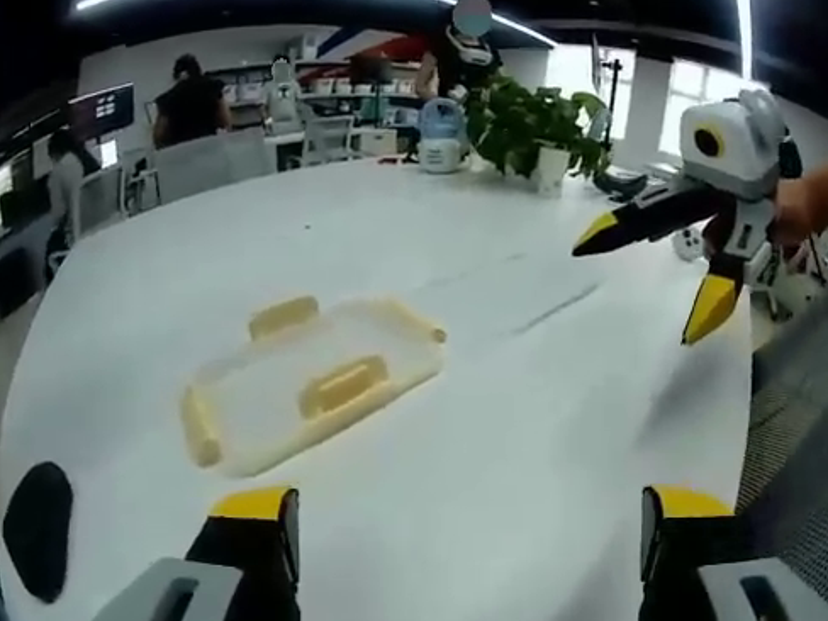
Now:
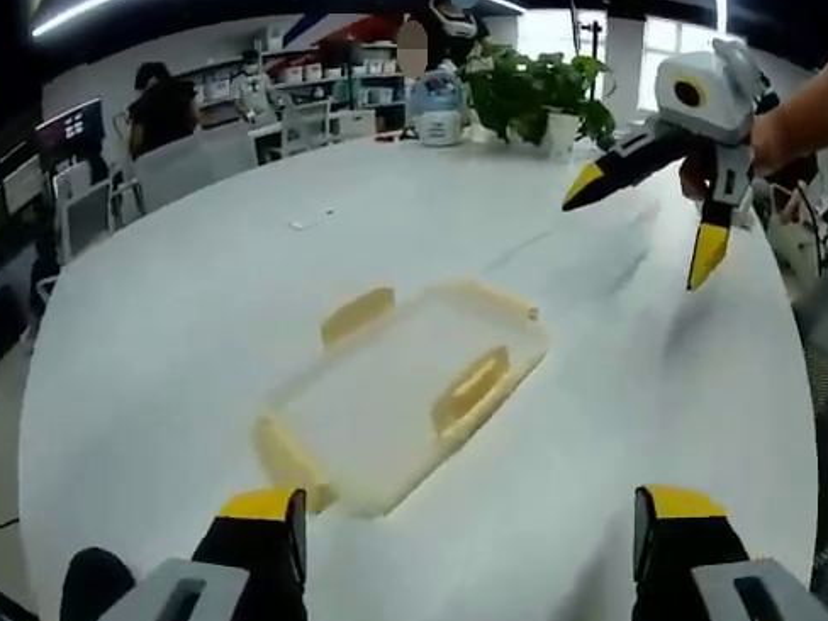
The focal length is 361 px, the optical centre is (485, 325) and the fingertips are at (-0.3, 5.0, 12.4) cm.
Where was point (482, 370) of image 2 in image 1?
[351, 373]
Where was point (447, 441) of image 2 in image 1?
[313, 430]
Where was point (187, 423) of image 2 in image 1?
[139, 386]
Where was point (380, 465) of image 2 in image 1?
[261, 440]
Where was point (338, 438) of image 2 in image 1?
[240, 414]
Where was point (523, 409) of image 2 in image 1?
[393, 417]
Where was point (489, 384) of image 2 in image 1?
[361, 387]
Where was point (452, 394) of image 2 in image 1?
[317, 388]
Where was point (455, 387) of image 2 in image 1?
[321, 383]
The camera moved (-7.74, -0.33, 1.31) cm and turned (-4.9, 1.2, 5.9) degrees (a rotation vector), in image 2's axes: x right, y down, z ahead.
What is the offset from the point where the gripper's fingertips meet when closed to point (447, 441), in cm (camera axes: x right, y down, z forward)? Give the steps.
In image 1: (313, 430)
Lens distortion: too large to triangulate
Depth ~ 17.3 cm
Right of the camera ~ -1.9 cm
Down from the camera ~ 5.9 cm
Offset = (right, down, depth) - fingertips = (-1.9, 5.9, 17.3) - (-0.3, 5.0, 12.4) = (-1.6, 0.9, 4.9) cm
If I closed now, would that point be between the fingertips? no
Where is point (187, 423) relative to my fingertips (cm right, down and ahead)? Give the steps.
In image 1: (139, 386)
Lens distortion: too large to triangulate
Depth ~ 16.9 cm
Right of the camera ~ -19.6 cm
Down from the camera ~ 6.5 cm
Offset = (right, down, depth) - fingertips = (-19.6, 6.5, 16.9) - (-0.3, 5.0, 12.4) = (-19.3, 1.5, 4.5) cm
If I closed now, would that point be between the fingertips? no
